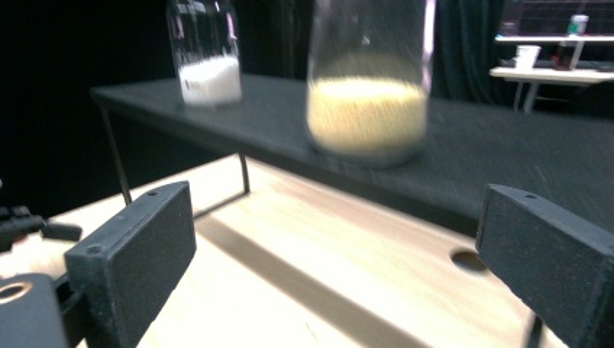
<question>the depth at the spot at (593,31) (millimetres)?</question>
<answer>1448 mm.</answer>
